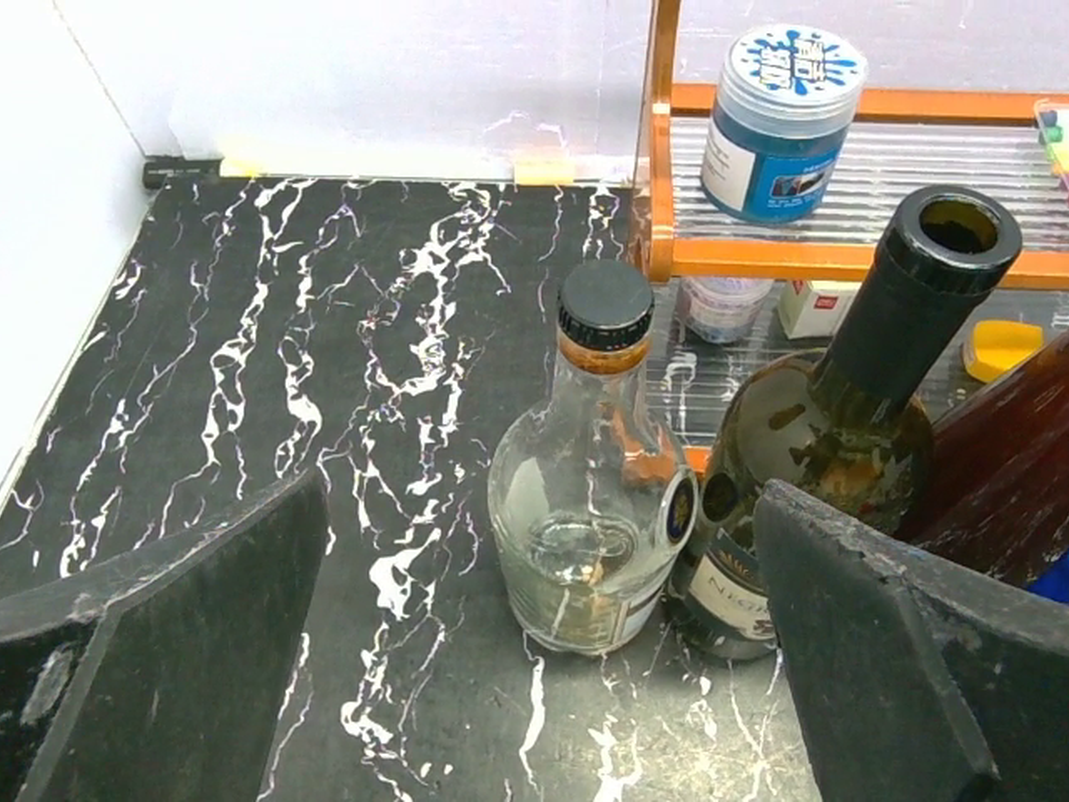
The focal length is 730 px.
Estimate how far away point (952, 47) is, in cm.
52.5
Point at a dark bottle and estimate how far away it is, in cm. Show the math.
Position in the image: (827, 430)
Edges: (746, 382), (927, 458)
Apparent span = sqrt((927 - 746)^2 + (458 - 382)^2) = 196 px
Physical span: about 6.6 cm
Depth = focal length * physical span / apparent span = 730 * 6.6 / 196 = 24.6 cm
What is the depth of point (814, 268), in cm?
34.1
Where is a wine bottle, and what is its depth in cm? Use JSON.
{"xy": [1048, 441], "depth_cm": 23.5}
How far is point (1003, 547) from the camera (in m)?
0.278
